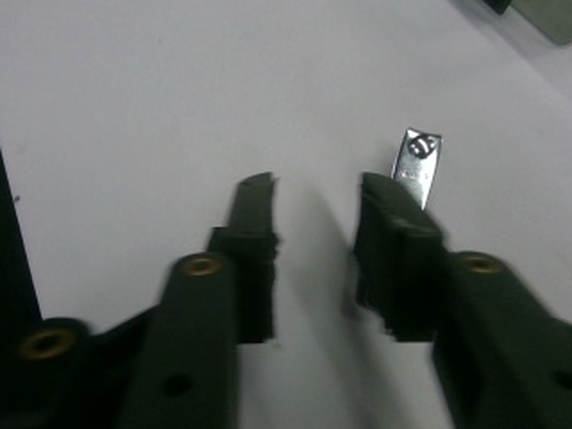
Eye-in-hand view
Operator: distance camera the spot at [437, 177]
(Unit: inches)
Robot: around 5.1 inches
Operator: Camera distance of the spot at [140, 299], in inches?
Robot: around 4.6 inches
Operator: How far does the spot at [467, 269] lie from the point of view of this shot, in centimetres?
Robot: around 7.0 centimetres
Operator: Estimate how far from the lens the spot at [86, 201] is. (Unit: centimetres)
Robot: around 13.1 centimetres
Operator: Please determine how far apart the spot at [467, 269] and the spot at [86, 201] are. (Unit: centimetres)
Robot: around 11.8 centimetres
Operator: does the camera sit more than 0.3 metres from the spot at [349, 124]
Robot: no
